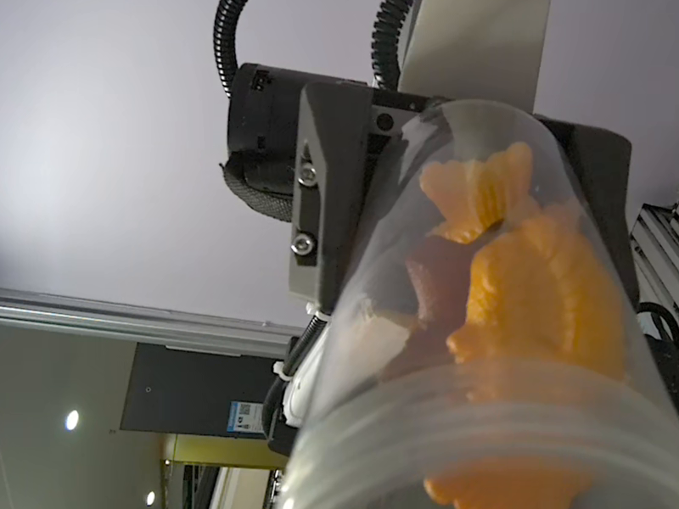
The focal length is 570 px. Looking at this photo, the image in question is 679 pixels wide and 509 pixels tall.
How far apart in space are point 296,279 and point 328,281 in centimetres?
3.1

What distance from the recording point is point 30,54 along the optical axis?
0.69 meters

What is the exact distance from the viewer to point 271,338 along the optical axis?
846 millimetres

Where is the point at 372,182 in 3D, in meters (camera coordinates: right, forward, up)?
(0.011, 0.168, 0.019)

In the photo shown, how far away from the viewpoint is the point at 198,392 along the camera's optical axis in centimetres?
97.7

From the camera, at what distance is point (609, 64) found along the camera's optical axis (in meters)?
0.60

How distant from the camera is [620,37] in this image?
0.59 metres

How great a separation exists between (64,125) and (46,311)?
0.24 meters

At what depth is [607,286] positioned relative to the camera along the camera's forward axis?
0.326 feet

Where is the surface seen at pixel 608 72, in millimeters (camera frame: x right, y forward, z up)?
(309, 607, 197)

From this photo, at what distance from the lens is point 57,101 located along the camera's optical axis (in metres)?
0.71

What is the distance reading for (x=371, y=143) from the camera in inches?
7.08

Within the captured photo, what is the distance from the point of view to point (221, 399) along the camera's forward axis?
97.9 centimetres

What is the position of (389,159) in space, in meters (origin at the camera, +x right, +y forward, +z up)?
(0.016, 0.168, 0.026)

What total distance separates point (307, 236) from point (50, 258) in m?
0.71
